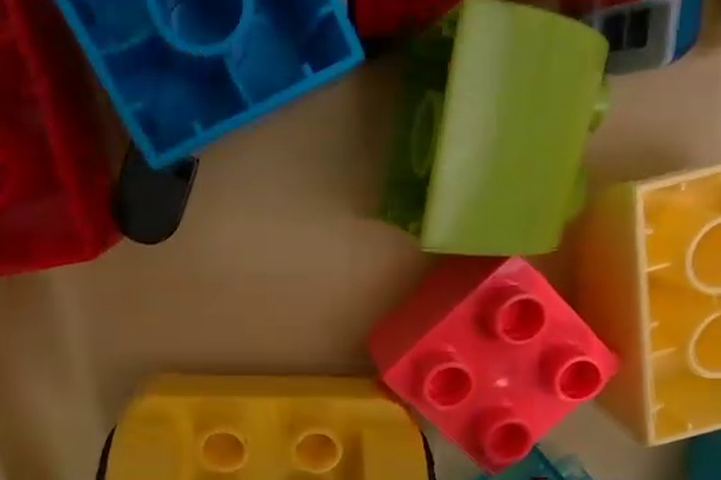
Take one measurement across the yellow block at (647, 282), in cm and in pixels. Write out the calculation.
Physical size ~ 4.8 cm
Endpoints: (647, 180), (647, 444)
Apparent size = 444 - 180 = 264 px
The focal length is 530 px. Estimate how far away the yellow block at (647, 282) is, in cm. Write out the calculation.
Distance from the camera = focal length * physical size / apparent size = 530 * 4.8 / 264 = 9.6 cm
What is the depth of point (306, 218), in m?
0.10
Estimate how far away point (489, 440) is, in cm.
9.6
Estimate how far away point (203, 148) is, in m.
0.10
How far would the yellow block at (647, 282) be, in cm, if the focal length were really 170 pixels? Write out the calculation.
Distance from the camera = focal length * physical size / apparent size = 170 * 4.8 / 264 = 3.1 cm
